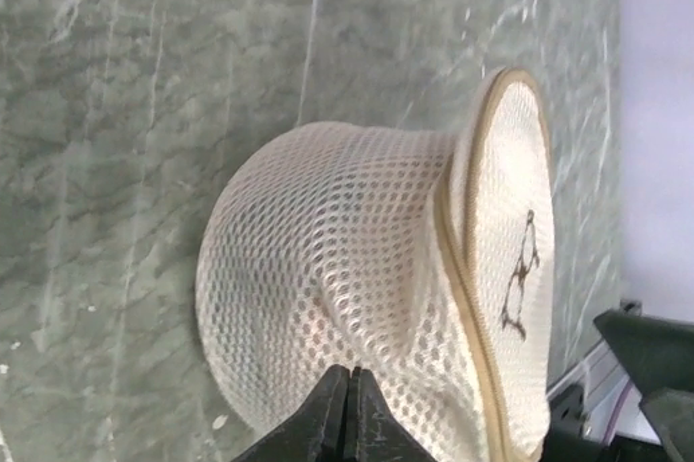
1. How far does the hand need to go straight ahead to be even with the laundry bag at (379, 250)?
About 5.4 cm.
